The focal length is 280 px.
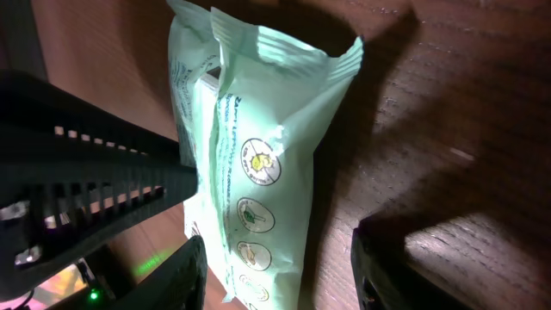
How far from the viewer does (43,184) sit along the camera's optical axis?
0.291ft

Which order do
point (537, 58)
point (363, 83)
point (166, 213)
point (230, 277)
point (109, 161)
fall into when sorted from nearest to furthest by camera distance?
1. point (537, 58)
2. point (363, 83)
3. point (109, 161)
4. point (230, 277)
5. point (166, 213)

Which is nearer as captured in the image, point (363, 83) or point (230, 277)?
point (363, 83)

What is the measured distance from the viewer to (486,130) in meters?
0.063

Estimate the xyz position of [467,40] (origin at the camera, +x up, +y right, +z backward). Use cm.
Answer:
(2.5, 4.3, -6.1)

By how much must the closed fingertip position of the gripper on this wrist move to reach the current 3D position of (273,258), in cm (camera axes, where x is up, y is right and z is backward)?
(-0.7, 0.0, -1.5)

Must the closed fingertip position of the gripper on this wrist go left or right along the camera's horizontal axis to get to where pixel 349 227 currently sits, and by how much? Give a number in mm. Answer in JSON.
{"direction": "right", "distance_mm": 27}

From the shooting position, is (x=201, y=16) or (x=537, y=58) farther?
(x=201, y=16)

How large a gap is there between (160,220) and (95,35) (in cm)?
14.4

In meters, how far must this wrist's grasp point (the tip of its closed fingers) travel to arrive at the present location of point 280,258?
0.017

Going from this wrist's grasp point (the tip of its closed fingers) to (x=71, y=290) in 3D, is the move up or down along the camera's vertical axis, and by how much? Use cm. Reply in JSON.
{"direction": "down", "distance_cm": 15.2}

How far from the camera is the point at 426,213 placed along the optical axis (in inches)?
3.07

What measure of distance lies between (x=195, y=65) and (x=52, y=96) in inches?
2.33

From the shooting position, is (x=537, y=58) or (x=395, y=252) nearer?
(x=537, y=58)

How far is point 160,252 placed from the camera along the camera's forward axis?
0.799 ft

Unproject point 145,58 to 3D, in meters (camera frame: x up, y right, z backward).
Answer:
(0.055, -0.073, -0.160)

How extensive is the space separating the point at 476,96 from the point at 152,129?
170 mm

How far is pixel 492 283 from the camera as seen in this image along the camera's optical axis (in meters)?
0.072

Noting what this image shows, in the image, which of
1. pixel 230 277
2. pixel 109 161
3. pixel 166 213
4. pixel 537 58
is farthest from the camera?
pixel 166 213

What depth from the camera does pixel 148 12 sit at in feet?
0.472

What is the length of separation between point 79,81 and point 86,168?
20.6cm

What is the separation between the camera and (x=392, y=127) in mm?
78

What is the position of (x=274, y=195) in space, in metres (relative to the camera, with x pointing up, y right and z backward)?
(-0.015, 0.000, -0.099)

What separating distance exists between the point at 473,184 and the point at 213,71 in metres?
0.091

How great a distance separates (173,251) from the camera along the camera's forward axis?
0.220 m

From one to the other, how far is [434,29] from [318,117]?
0.120 ft

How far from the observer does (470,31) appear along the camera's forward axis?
6.0 cm
